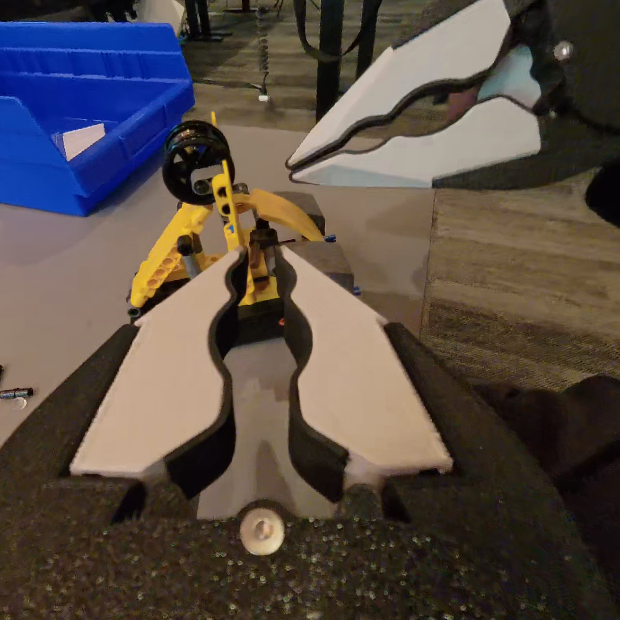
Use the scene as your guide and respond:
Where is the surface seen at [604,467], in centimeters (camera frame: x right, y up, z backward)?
(16.9, -9.0, -25.1)

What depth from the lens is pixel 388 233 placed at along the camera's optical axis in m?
0.299

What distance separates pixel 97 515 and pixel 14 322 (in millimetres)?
238

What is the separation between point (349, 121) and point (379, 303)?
0.118 metres

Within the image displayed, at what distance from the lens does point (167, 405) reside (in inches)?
2.86

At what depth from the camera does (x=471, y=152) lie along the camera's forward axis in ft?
0.539

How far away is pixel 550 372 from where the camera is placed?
1111mm

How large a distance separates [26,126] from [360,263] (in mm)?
251

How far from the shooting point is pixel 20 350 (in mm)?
214

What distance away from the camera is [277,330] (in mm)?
221

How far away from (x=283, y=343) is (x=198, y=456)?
0.160 meters

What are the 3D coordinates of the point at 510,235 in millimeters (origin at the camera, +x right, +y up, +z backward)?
(731, 285, -1511)

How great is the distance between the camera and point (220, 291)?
0.105 meters

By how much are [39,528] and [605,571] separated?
0.237 meters

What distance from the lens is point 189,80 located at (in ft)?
1.260

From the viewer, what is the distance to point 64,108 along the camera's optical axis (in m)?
0.434

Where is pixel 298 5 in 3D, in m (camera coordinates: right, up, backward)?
(-0.043, 0.998, -1.197)

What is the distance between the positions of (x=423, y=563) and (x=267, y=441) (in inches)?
5.65
